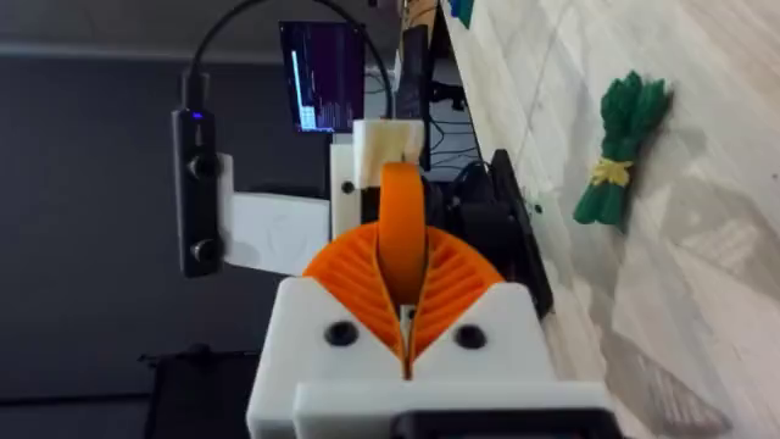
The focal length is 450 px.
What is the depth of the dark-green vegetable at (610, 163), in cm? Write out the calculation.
Actual size ≈ 9.9 cm
Endpoints: (587, 223), (644, 79)
Size in the image = √((644 - 587)² + (223 - 79)²) = 155 px
Distance from the camera = focal length × actual size / size in the image = 450 × 9.9 / 155 = 28.7 cm
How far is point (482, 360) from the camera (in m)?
0.128
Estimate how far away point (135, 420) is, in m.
1.798
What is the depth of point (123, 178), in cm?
221.2
